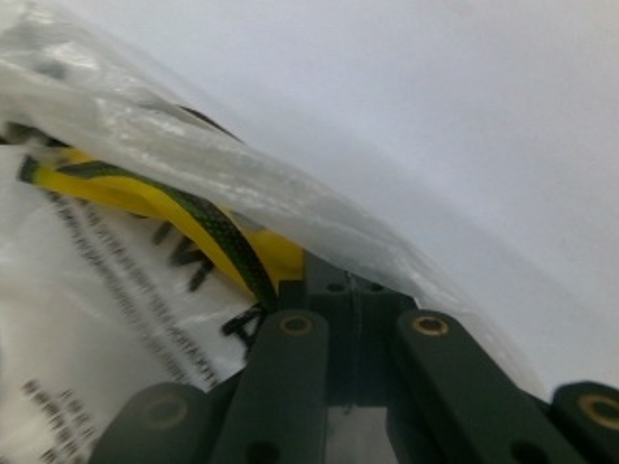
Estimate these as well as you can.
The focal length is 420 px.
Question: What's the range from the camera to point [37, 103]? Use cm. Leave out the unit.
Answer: 11.2

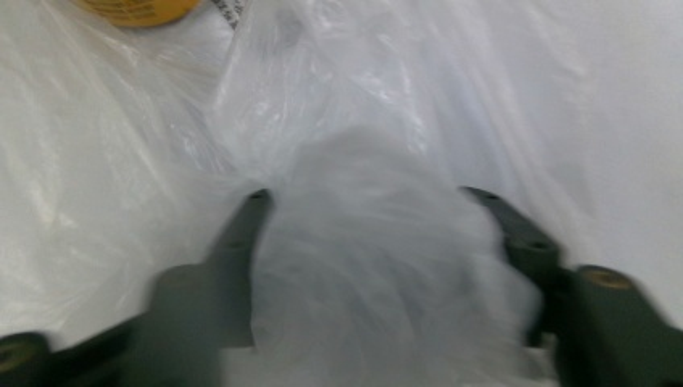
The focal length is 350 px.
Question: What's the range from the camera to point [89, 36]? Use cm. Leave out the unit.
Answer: 10.6

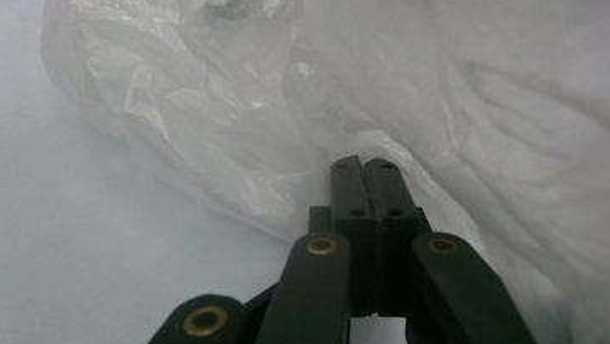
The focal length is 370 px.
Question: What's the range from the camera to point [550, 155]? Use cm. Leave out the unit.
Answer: 15.3

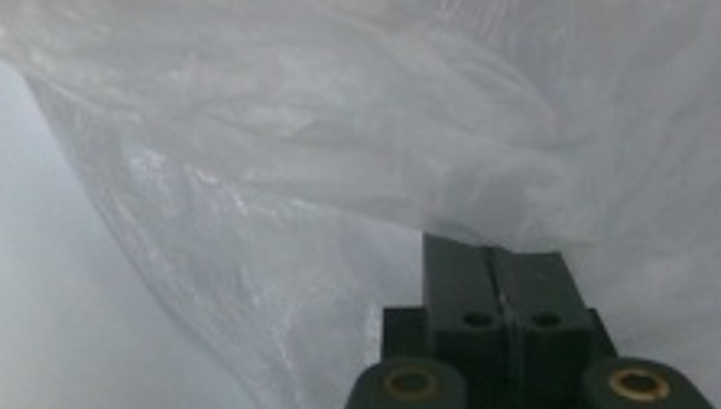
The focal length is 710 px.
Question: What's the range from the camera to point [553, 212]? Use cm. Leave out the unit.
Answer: 12.1

